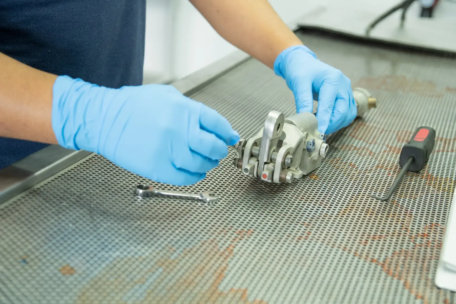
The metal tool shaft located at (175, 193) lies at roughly 81 centimeters from the camera.
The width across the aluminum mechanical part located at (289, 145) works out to 9 centimeters.
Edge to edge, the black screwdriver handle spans 3 centimeters.
